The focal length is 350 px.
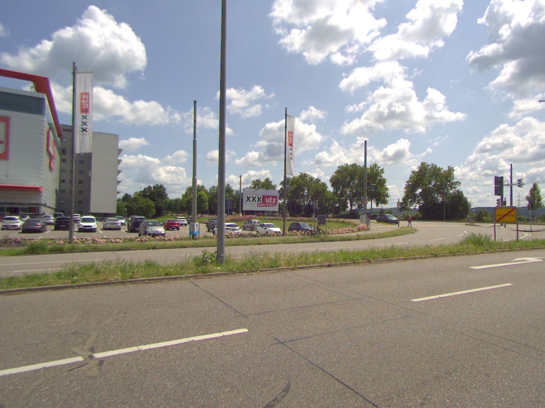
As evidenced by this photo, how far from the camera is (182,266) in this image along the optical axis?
26.8 feet

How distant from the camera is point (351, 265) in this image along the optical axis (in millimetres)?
8961

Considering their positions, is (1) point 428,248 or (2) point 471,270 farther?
(1) point 428,248

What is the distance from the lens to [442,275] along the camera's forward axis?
7.73 metres

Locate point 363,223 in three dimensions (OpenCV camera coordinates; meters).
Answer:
(10.31, 2.10, 39.58)

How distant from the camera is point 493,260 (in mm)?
9901

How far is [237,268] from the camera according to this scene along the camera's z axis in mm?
8084

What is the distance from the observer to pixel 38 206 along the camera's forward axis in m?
71.7

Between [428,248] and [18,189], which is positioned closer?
[428,248]

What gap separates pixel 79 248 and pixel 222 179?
1304cm

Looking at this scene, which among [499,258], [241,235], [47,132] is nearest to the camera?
[499,258]

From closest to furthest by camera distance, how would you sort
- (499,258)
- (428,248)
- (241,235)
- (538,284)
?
(538,284), (499,258), (428,248), (241,235)

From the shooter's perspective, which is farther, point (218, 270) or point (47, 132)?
point (47, 132)

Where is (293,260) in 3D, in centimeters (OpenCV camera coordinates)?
(55, 140, 899)

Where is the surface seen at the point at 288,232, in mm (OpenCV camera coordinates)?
(1161, 2037, 25863)

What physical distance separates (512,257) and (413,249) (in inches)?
113

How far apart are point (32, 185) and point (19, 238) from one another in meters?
54.3

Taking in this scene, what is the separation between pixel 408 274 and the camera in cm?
772

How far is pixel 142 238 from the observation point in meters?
24.7

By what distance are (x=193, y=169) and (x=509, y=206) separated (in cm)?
1957

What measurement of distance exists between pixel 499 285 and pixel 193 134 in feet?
74.5

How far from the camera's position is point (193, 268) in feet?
25.8

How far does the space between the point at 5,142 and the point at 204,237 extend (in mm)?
67603
